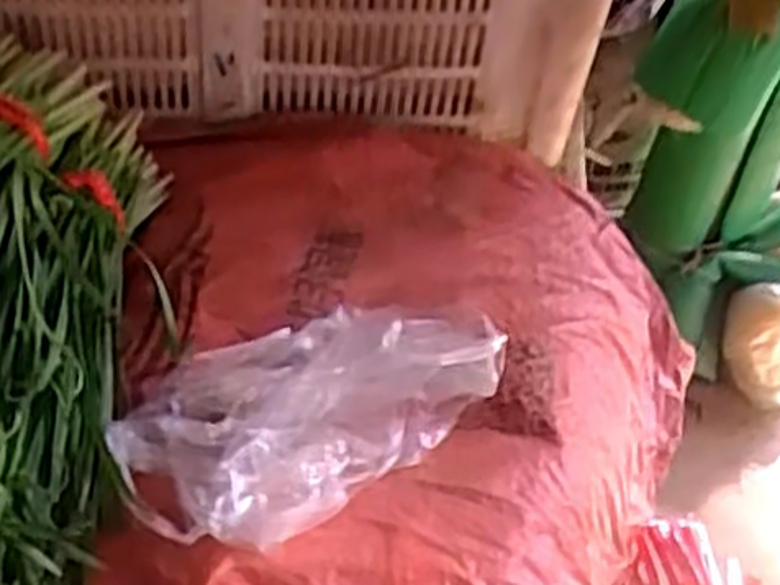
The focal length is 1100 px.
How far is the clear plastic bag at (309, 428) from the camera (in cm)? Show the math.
Edges: (126, 475), (507, 341)
Physical size ≈ 23.2 cm
Size in pixels = √((507 − 126)² + (475 − 341)²) = 404 px
Distance from the camera = focal length × physical size / size in pixels = 1100 × 23.2 / 404 = 63.2 cm
